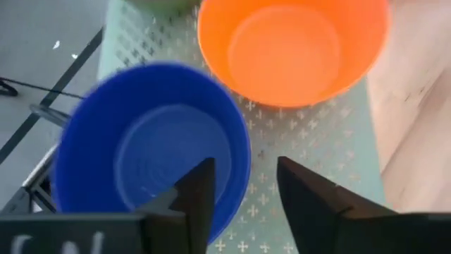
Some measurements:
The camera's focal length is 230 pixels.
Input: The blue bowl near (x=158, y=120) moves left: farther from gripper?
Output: yes
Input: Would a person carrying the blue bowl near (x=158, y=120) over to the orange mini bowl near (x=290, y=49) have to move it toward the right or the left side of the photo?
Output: right
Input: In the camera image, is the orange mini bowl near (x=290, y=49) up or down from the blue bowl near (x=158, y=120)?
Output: up
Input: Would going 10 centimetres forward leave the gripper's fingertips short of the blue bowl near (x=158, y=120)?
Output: no
